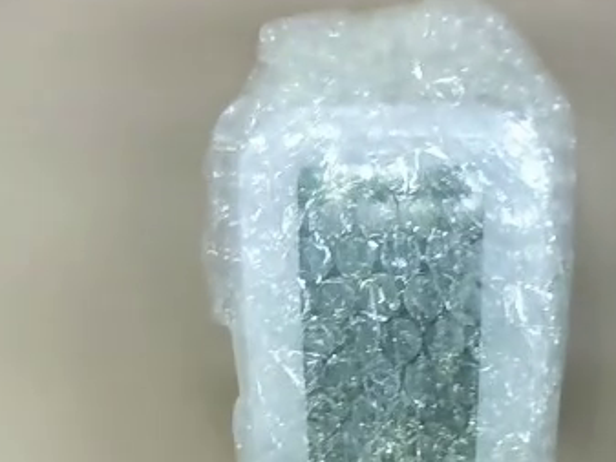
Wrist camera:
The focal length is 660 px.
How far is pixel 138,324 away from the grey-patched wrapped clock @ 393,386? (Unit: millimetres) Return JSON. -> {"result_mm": 103}
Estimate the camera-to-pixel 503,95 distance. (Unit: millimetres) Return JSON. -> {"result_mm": 135}
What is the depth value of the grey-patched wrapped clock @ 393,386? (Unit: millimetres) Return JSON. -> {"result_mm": 147}
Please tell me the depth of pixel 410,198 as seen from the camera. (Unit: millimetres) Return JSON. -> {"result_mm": 140}
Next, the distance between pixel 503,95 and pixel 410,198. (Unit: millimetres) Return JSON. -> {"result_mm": 30}
